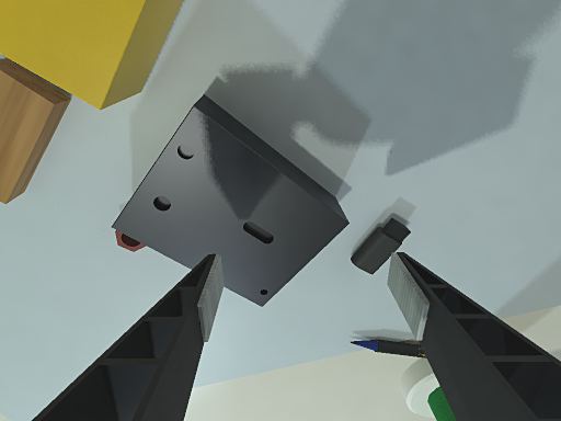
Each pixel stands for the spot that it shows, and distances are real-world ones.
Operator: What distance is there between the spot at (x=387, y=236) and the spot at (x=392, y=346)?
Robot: 0.13 m
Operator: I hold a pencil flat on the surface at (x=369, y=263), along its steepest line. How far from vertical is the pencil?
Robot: 89°
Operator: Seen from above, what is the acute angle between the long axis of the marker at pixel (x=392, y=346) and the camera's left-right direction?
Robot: 16°
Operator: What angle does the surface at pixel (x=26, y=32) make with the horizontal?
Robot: 0°
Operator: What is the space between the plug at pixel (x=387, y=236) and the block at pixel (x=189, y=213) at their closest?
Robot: 0.04 m
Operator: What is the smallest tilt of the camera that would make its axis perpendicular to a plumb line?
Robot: 61°
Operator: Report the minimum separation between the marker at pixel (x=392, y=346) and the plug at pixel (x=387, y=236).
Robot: 0.09 m
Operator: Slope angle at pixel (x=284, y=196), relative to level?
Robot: 0°
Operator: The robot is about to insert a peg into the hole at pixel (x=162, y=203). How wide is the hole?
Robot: 0.01 m
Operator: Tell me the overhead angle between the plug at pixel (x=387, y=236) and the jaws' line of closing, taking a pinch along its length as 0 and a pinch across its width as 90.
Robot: 57°
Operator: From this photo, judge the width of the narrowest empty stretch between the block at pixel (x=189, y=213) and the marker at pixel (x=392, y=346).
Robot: 0.12 m
